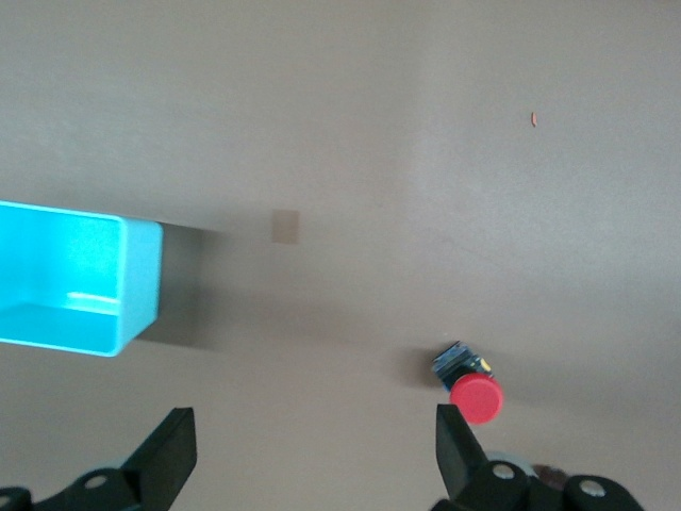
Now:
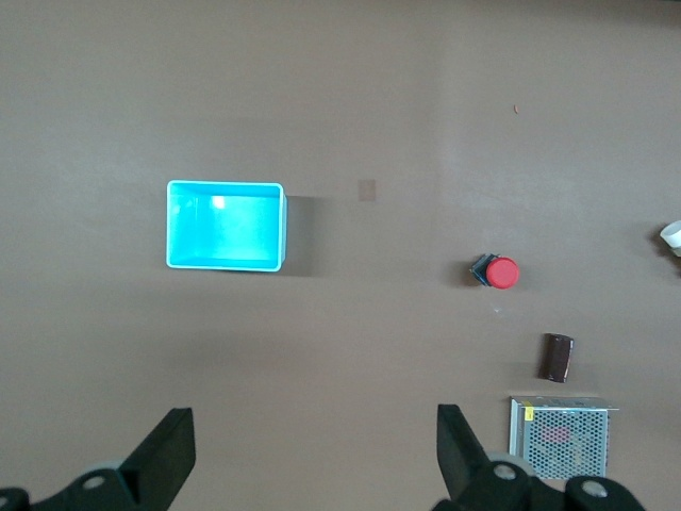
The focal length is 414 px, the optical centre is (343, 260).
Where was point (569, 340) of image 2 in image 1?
hidden
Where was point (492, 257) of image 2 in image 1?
[466, 359]
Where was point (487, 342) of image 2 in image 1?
hidden
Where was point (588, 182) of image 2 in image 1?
[635, 248]
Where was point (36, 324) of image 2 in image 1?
out of view
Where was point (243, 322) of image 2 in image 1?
[92, 401]
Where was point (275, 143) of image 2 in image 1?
[149, 139]
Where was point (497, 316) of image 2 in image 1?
hidden
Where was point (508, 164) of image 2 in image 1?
[510, 207]
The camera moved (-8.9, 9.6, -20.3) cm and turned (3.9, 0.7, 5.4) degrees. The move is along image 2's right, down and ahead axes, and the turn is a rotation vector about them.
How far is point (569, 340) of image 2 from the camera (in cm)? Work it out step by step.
In image 1: hidden, so can't triangulate
Estimated depth ≈ 54.8 cm
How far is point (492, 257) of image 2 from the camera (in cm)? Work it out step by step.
In image 1: (466, 359)
Lens distortion: small
Corrected for the turn = (466, 359) rotated by (-3.9, -0.7, -5.4) degrees = (473, 377)
Disparity in y = 377 − 257 = 120 px
Pixels from centre = 377 − 260 = 117 px
Depth = (focal length × move down − pixels from centre × move ahead) ÷ disparity = (414 × 9.6 − 117 × (-20.3)) ÷ 120 = (3974.4 − (-2375.1)) ÷ 120 = 6349.5 ÷ 120 = 52.9 cm
